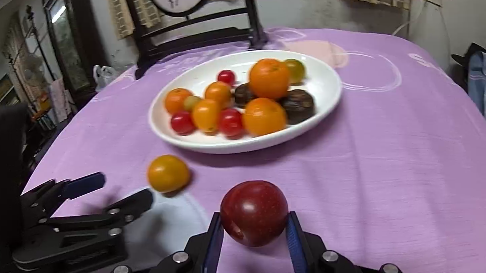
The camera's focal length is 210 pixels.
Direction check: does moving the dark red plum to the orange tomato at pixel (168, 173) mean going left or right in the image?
left

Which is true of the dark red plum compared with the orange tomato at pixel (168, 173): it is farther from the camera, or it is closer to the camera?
closer

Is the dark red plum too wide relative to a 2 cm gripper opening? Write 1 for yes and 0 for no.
1

